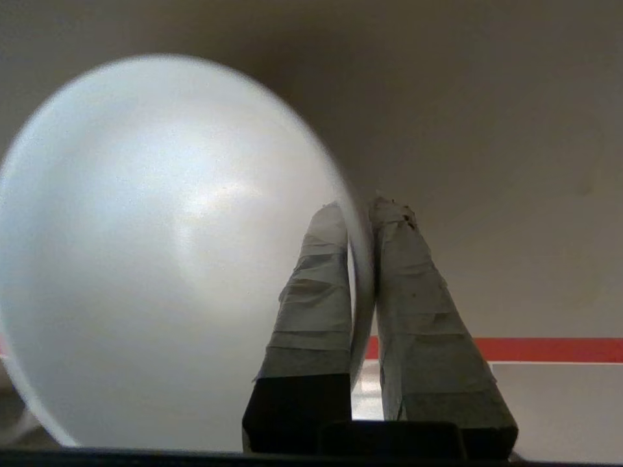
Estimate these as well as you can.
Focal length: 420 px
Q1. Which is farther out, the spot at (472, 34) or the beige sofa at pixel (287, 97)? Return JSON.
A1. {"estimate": null}

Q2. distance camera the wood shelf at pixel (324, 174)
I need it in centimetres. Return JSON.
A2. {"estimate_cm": null}

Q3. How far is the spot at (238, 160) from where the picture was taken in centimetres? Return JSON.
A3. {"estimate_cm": 16.0}

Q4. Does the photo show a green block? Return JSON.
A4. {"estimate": false}

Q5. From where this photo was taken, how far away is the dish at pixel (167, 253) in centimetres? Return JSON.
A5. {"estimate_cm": 16.9}

